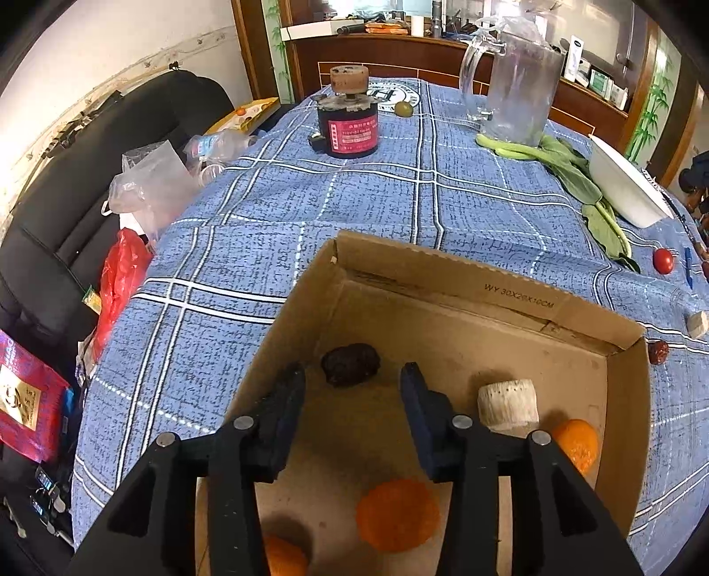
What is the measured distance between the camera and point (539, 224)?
7.12 inches

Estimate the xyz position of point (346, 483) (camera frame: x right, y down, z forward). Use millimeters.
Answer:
(-3, 86, 105)

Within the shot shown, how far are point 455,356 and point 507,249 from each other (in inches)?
3.11

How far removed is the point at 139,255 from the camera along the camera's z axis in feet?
1.41

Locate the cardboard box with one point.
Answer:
(483, 284)

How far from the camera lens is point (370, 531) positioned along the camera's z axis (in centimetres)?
7.4

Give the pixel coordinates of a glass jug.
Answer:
[519,84]

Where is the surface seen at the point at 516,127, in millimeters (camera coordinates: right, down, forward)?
(185, -195, 224)

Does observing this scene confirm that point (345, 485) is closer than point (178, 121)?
Yes

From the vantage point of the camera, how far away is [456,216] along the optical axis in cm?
18.9

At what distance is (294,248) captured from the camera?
0.17m

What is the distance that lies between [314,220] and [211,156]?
0.69 metres

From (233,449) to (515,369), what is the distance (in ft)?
0.46

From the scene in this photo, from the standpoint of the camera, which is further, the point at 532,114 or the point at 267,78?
the point at 267,78

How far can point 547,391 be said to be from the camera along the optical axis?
4.66 inches

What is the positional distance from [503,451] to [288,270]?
14.6 cm

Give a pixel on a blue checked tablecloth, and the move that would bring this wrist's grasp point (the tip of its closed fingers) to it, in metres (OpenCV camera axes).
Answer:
(248, 213), offset (-0.080, -0.100, 0.060)

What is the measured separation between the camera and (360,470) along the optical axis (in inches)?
4.25

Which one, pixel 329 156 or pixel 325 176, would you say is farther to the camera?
pixel 329 156

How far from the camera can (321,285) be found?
0.14 m

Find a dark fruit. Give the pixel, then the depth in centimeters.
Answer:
(350, 363), 12.1 centimeters
